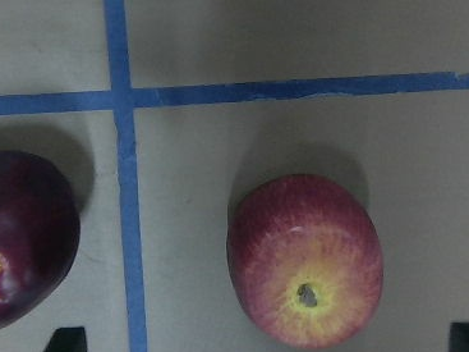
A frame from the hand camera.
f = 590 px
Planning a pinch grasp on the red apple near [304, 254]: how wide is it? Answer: Looks like 7.0cm.
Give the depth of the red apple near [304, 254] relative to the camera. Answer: It's about 26.3cm away.
